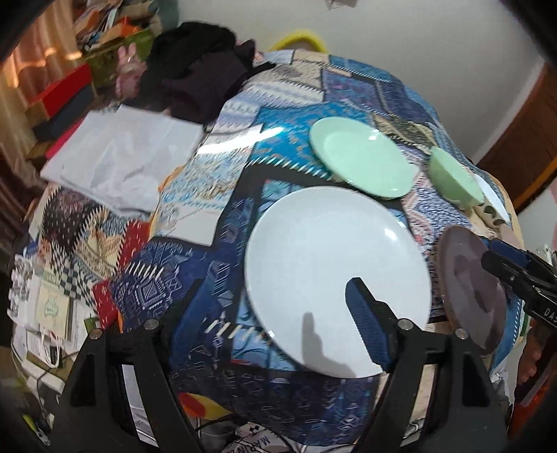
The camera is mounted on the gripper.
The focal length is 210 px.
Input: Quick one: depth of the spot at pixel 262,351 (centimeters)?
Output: It's roughly 13.9 cm from the lens.
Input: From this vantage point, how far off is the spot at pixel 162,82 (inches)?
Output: Looks like 15.0 in.
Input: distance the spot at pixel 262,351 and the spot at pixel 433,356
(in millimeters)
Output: The distance is about 120 mm.
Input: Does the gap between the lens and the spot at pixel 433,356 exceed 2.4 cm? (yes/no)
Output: Yes.
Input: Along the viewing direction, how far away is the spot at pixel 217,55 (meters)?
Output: 0.412 m.
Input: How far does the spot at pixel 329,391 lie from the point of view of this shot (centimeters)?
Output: That's 12.7 cm.
